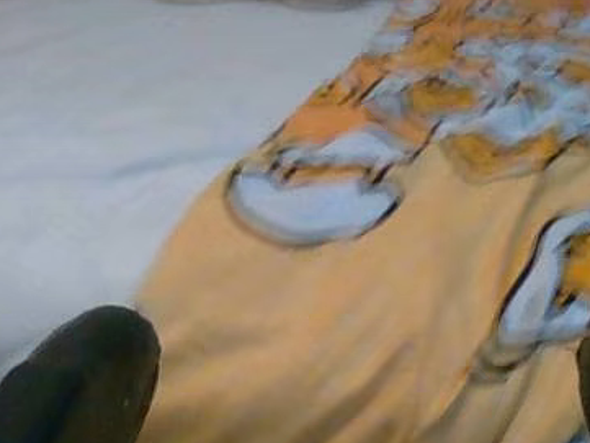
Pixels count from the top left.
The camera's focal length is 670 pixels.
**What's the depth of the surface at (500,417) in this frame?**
About 37.4 cm from the camera.

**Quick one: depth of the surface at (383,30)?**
It's about 110.2 cm away.

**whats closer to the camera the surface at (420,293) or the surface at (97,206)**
Should be the surface at (420,293).

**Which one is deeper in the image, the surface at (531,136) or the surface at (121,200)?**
That would be the surface at (531,136).

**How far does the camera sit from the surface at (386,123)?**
Depth: 68.5 cm.

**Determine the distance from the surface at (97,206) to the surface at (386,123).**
Close to 29.8 cm.

